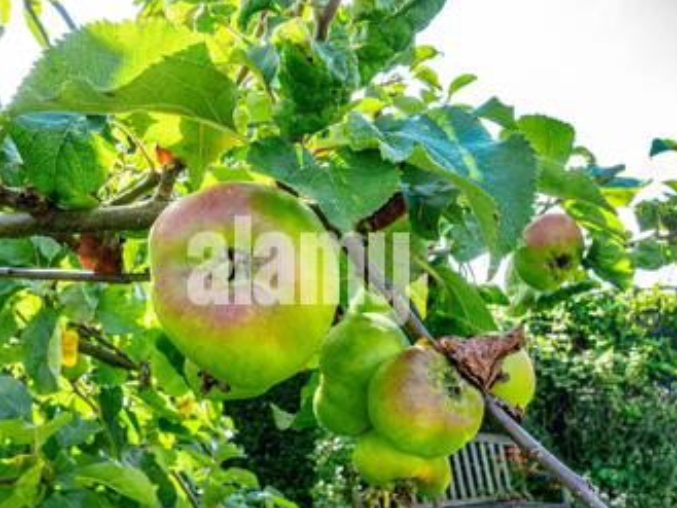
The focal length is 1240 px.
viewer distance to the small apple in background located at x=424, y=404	61.9cm
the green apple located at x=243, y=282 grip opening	8.1cm
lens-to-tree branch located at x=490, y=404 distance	59.0cm
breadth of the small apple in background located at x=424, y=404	5.9cm
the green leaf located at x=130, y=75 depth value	50.9cm
